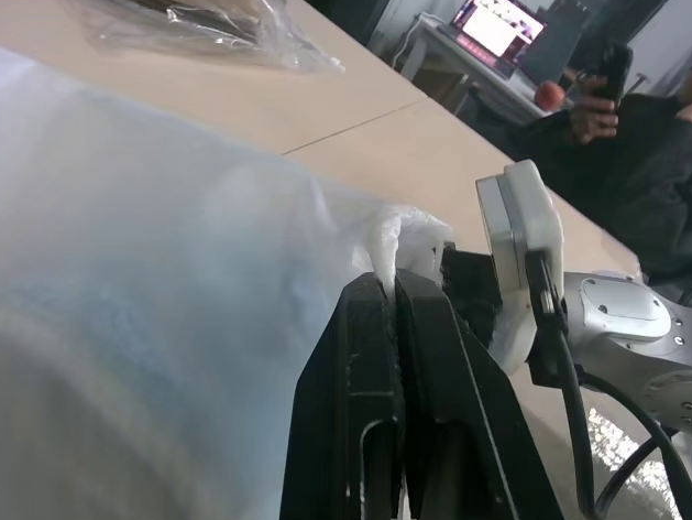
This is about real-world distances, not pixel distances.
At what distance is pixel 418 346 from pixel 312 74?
46.0 cm

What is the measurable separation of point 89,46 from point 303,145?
0.164 meters

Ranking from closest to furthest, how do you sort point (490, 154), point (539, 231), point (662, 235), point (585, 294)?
point (539, 231) → point (585, 294) → point (490, 154) → point (662, 235)

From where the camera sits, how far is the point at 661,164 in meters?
0.864

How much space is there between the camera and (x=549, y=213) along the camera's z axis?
0.452ft

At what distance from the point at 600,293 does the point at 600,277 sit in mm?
15

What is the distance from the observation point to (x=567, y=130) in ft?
2.972

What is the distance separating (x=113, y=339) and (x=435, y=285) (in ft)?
0.457

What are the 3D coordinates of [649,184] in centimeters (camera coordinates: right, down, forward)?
(60.9, -15.2, 86.8)

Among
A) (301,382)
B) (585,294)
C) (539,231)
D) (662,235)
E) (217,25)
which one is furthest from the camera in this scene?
(662,235)

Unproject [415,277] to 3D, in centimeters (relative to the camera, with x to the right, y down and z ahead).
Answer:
(1.4, 0.3, 8.5)

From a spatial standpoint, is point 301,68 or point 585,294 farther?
point 301,68

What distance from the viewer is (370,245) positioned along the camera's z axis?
0.325ft

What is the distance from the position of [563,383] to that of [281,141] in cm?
26.8

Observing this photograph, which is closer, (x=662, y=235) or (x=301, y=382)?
(x=301, y=382)

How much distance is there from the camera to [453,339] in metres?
0.067

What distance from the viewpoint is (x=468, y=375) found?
62 millimetres

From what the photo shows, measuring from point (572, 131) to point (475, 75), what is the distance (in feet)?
1.640

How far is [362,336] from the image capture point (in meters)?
0.068

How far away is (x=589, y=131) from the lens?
0.857 metres

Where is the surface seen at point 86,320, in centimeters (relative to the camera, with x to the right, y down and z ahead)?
(-10.1, 2.3, 16.8)

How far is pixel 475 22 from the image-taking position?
141.8 centimetres
